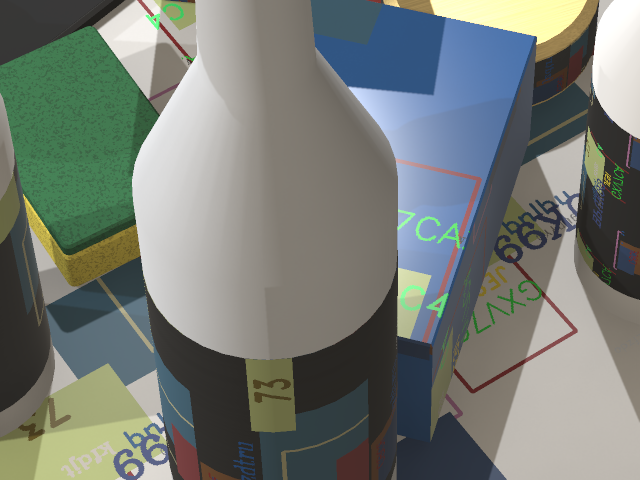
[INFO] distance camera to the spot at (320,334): 694mm
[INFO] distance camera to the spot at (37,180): 896mm
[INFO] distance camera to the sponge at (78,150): 904mm
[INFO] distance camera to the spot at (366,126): 677mm
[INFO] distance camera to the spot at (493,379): 871mm
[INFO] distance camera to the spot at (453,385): 870mm
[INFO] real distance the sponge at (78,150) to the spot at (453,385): 166mm
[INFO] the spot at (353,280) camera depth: 683mm
